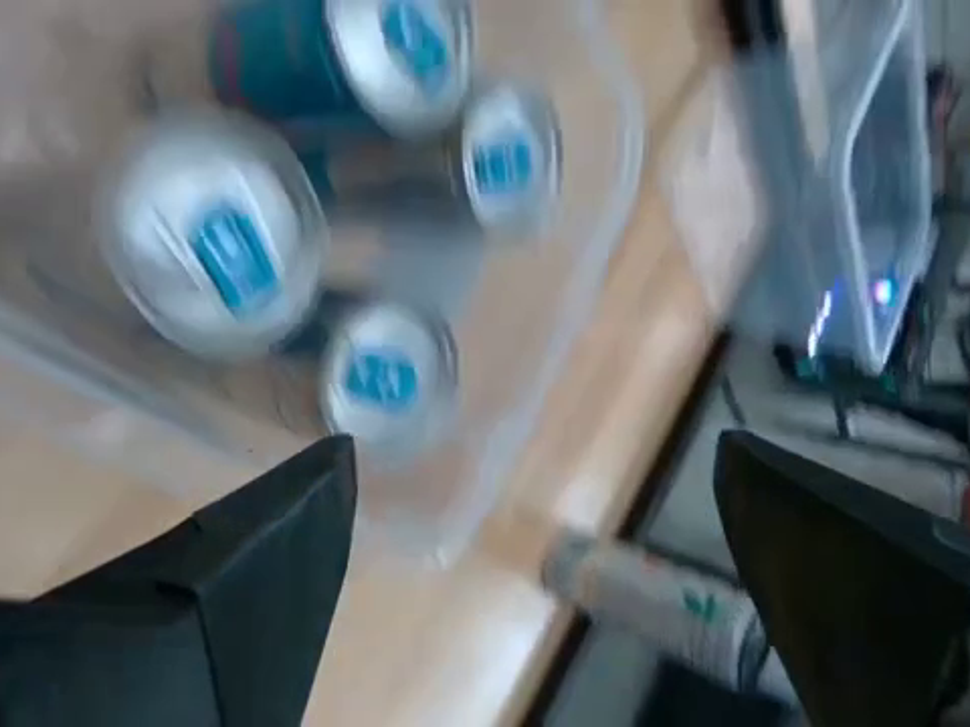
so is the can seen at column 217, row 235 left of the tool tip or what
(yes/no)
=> Yes
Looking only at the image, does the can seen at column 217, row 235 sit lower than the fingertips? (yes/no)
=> No
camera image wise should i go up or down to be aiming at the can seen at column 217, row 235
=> up
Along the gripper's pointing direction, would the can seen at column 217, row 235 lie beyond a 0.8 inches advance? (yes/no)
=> Yes
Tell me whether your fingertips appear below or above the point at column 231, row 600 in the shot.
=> Above
